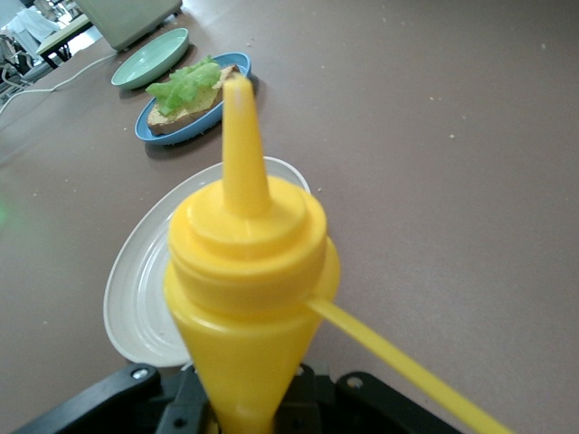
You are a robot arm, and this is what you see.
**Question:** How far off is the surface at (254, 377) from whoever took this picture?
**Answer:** 83 millimetres

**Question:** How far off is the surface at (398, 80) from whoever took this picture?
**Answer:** 358 millimetres

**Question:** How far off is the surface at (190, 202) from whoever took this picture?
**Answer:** 82 millimetres

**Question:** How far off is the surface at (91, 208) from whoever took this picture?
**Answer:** 478 millimetres

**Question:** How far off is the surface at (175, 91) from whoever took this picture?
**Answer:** 487 millimetres

